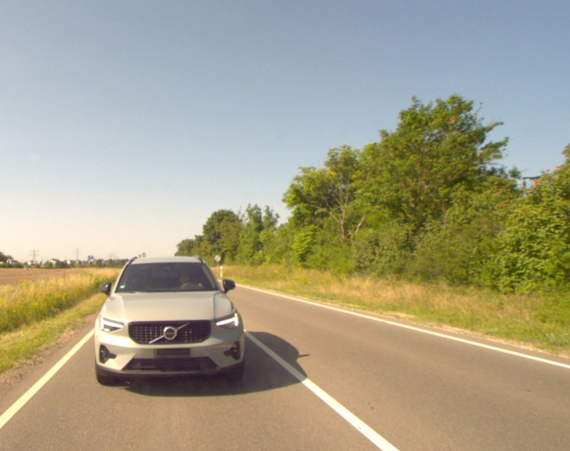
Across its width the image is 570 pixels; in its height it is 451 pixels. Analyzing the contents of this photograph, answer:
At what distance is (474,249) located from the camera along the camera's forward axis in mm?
14867

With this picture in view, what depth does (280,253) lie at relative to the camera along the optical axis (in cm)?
3635

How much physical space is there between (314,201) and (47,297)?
19527 mm

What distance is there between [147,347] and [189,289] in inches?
93.7

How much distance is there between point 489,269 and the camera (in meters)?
13.8

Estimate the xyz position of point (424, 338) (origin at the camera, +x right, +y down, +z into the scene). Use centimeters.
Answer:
(264, 233, 981)

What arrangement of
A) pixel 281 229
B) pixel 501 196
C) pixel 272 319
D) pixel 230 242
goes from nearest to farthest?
pixel 272 319 → pixel 501 196 → pixel 281 229 → pixel 230 242

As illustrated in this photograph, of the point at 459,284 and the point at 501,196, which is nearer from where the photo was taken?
the point at 459,284

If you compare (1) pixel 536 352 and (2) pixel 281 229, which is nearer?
(1) pixel 536 352

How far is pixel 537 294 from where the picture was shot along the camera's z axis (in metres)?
12.7

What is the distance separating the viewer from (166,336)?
4.42 meters

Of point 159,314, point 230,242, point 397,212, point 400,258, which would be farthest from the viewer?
point 230,242

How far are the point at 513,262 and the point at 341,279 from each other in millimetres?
10533

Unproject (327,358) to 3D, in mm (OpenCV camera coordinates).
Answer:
(618, 2236, 7591)

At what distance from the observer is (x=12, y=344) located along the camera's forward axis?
804 centimetres

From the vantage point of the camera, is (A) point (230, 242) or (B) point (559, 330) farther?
(A) point (230, 242)

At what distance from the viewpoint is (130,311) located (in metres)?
5.03

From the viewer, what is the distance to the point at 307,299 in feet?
60.9

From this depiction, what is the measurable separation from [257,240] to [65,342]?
33502 millimetres

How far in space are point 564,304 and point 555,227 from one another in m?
1.98

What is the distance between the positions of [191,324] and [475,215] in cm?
1362

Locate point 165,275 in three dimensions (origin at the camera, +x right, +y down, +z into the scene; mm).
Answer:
(-1841, 752, 6353)

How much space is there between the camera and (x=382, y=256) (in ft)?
65.1
